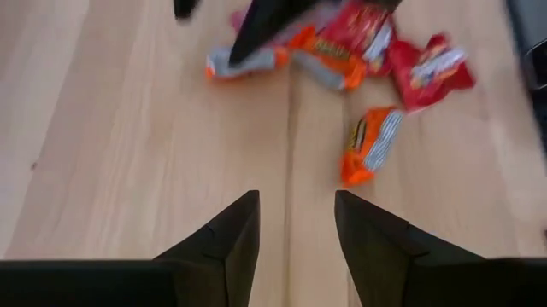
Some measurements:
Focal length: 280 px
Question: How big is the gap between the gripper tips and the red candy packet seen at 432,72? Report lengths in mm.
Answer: 206 mm

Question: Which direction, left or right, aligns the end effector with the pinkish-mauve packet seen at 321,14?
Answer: Right

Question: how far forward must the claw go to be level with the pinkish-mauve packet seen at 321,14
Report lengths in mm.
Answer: 203 mm

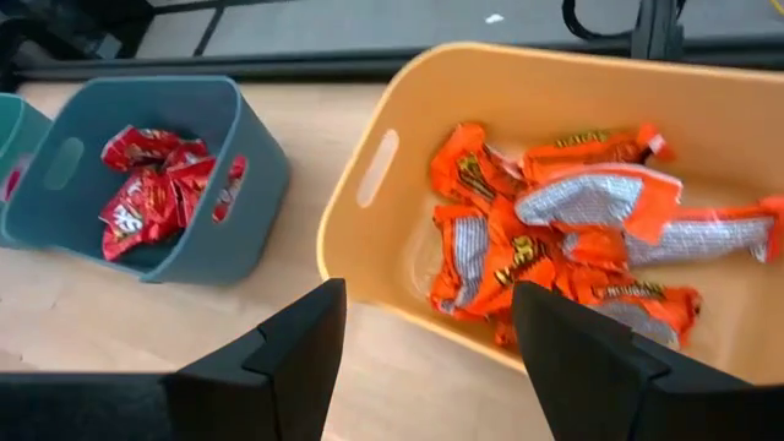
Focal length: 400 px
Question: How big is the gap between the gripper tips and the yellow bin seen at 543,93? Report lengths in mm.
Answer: 144 mm

